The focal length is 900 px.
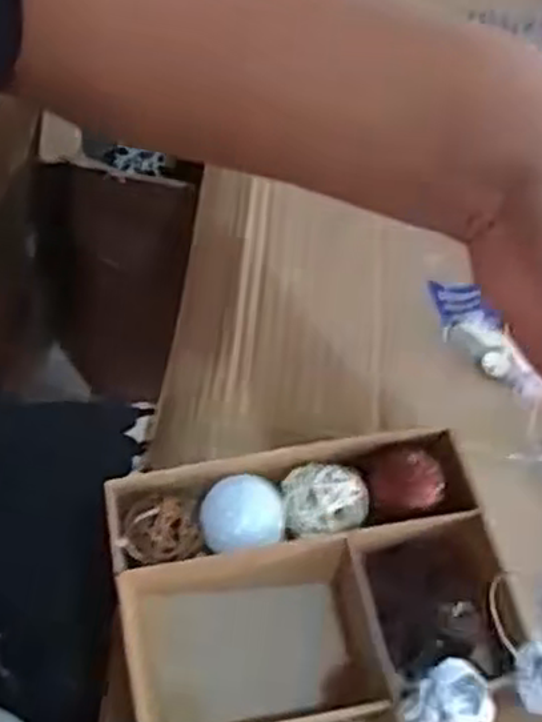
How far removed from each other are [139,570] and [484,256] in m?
0.208

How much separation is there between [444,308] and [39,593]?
10.87 inches

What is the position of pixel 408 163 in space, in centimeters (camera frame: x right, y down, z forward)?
(3.9, -5.8, 26.7)

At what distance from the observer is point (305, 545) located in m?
0.399

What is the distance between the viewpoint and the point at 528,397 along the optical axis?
1.576ft

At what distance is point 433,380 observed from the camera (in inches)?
18.92

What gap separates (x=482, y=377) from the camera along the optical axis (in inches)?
19.00

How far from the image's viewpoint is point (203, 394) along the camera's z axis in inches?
18.95

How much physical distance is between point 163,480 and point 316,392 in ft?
0.375

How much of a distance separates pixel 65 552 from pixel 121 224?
353 mm

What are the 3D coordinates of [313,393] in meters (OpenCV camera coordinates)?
(0.021, 0.018, 0.483)

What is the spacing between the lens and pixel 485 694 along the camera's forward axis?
0.306 meters

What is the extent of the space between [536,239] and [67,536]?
0.355 metres

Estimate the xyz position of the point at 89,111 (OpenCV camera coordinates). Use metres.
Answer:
(-0.072, -0.097, 0.346)

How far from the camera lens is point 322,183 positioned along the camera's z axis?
309 millimetres

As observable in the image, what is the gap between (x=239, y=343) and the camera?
0.480 m

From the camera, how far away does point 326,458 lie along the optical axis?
0.422 metres

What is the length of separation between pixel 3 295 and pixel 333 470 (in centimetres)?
61.9
